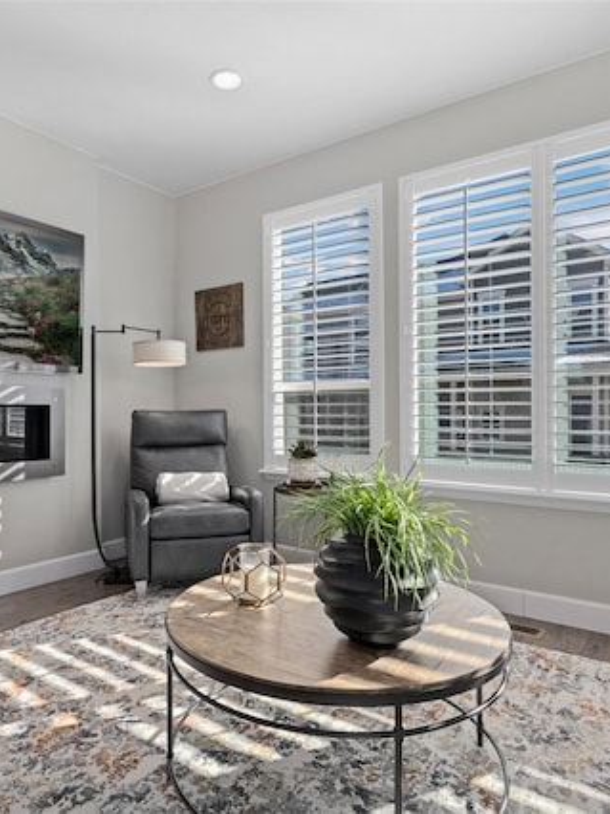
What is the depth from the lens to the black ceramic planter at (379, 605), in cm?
145.7
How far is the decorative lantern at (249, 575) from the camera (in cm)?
184.0
